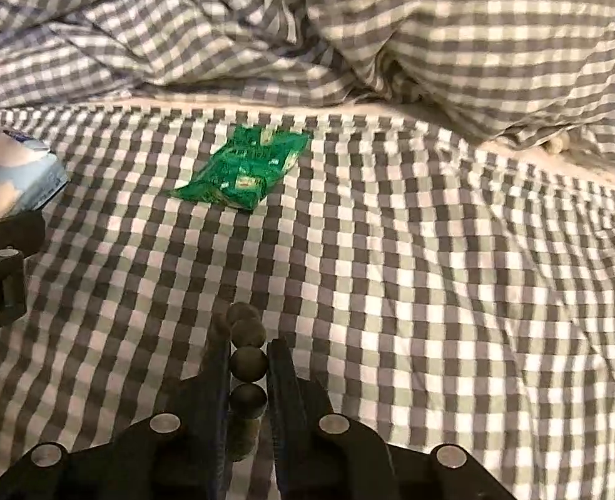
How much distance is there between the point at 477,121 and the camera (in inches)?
10.30

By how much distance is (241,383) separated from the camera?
0.108 meters

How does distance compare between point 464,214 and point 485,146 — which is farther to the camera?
point 485,146

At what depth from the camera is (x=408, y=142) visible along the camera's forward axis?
10.05 inches

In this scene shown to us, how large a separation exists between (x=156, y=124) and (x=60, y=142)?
8.4 centimetres

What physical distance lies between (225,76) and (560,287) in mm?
293

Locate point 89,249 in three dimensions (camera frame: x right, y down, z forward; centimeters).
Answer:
(-13.6, 0.0, 21.5)

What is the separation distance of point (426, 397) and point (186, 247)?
0.533 feet

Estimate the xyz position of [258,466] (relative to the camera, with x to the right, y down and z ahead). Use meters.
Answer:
(-0.020, 0.102, 0.161)

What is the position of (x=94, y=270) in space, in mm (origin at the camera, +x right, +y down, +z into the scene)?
(-128, 13, 208)

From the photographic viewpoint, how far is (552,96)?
0.225 meters

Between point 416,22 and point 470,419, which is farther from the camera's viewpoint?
point 416,22

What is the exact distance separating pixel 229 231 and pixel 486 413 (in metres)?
0.185

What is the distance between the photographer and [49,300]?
0.193 m

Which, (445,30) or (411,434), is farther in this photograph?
(445,30)

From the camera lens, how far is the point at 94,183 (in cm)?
24.3

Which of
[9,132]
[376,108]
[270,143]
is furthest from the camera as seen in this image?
[376,108]

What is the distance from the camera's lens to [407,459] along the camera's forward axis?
0.218 feet

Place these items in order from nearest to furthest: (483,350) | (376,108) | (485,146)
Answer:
(483,350) → (485,146) → (376,108)

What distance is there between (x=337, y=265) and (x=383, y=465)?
0.168 metres

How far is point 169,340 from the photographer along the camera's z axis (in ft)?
0.635

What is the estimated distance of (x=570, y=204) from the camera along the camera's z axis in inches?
10.37

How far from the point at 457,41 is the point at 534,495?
0.266 metres
